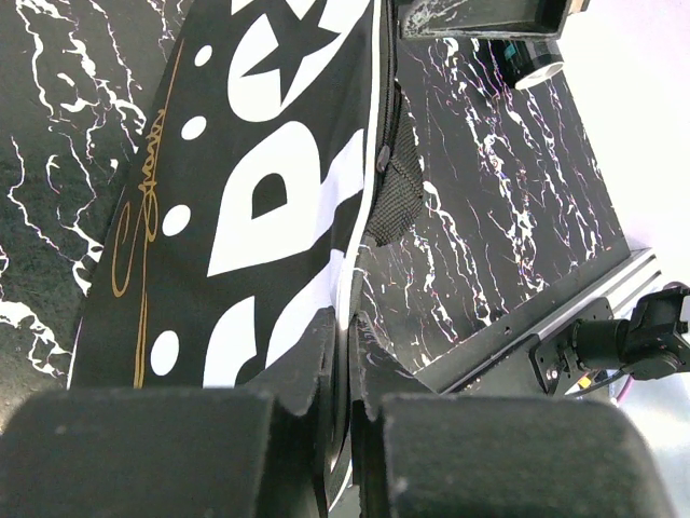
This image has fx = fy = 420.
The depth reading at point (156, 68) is 338 mm.
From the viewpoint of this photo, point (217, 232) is 205 mm away.
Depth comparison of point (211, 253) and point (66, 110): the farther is point (66, 110).
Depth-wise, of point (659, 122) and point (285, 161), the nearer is point (285, 161).
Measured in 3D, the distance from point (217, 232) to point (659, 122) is 762 mm.
